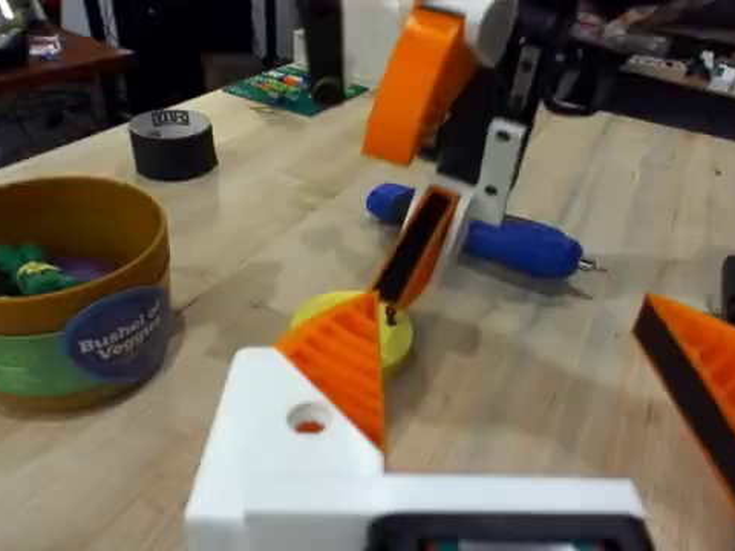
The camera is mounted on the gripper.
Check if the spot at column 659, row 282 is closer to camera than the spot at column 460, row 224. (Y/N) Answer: N.
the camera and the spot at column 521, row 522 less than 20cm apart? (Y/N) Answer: Y.
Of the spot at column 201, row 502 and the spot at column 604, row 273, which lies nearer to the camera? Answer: spot at column 201, row 502
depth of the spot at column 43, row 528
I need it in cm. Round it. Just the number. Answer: 28
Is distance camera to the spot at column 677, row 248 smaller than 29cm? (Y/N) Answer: N.
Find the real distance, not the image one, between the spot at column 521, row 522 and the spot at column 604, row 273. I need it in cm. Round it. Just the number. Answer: 46
